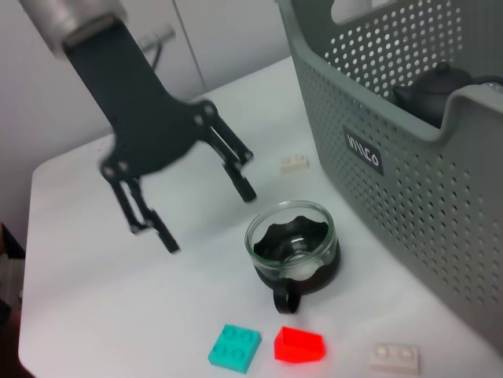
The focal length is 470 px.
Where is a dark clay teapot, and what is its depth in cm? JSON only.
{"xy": [423, 98], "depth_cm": 48.9}
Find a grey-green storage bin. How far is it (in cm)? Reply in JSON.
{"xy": [423, 184], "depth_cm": 29.4}
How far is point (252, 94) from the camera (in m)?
0.717
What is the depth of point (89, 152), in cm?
72.7
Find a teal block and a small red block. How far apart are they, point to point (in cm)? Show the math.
Teal block: pixel (236, 346), depth ≈ 36.9 cm
Small red block: pixel (295, 346), depth ≈ 34.5 cm
Difference across the image ≈ 4.4 cm
Depth difference = 36.9 − 34.5 = 2.4 cm
Total distance = √(difference across the image² + depth difference²) = √(4.4² + 2.4²) = 5.0 cm
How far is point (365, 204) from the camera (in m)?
0.399
